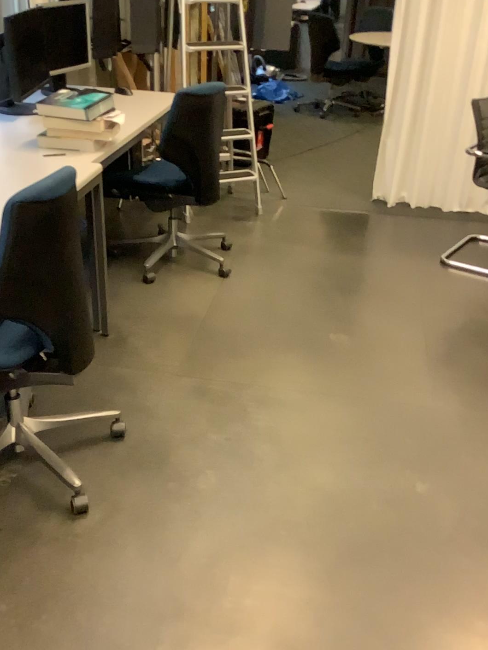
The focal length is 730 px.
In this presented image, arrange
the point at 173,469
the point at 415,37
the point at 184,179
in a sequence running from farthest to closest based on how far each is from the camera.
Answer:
the point at 415,37
the point at 184,179
the point at 173,469

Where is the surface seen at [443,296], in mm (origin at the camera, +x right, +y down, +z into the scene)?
(987, -138, 3646)

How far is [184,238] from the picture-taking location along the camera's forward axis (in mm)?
4231

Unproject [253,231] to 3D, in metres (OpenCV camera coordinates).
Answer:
(0.05, -0.56, 4.40)

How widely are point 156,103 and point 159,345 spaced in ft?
4.26

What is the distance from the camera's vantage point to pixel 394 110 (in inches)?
185

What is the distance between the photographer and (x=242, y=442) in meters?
2.47

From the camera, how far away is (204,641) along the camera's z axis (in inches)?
67.9

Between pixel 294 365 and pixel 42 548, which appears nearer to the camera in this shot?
pixel 42 548

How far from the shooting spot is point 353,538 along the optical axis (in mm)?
2070

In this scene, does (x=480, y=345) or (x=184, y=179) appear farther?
(x=184, y=179)

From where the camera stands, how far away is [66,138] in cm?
300

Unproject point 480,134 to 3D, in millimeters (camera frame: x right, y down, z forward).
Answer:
(1352, -1085, 4223)

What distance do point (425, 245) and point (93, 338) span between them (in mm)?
2174

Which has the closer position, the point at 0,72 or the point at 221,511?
the point at 221,511

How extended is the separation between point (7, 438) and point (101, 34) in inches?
109

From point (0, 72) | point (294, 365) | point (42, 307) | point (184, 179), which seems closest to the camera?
point (42, 307)

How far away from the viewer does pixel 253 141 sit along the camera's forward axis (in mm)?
4984

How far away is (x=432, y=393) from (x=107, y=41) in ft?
9.23

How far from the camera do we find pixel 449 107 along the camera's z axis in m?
4.63

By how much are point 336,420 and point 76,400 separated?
3.07 ft

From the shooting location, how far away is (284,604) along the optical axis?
1.84m

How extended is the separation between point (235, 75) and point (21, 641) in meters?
3.60
